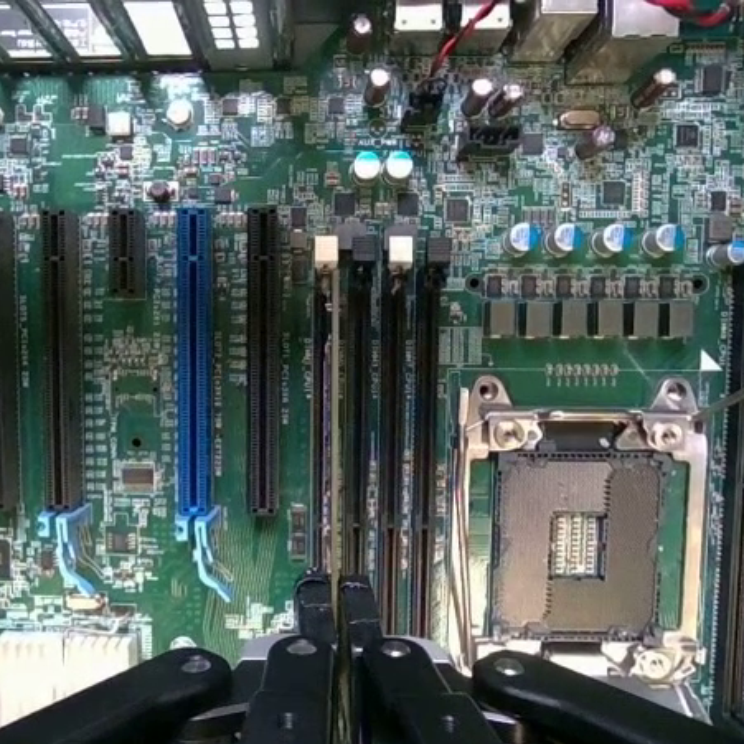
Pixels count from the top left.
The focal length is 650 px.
The empty CPU socket has a width of 0.049 m.
The distance of the motherboard seen at (x=147, y=480) from the empty CPU socket seen at (x=579, y=536) is about 0.134 m.
From the lens, the empty CPU socket is about 0.197 m away.
The camera sees the motherboard at a depth of 0.203 m.
